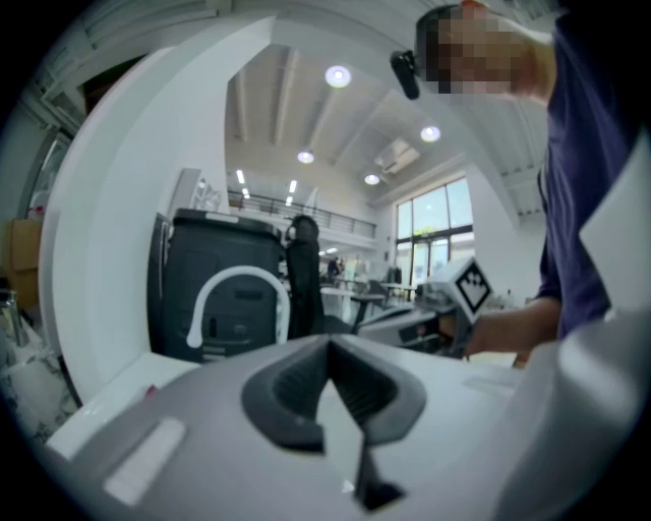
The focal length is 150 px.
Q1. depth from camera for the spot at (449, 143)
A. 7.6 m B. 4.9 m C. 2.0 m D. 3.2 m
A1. D

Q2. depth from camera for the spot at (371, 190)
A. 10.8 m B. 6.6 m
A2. B

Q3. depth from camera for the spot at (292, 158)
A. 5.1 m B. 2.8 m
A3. A

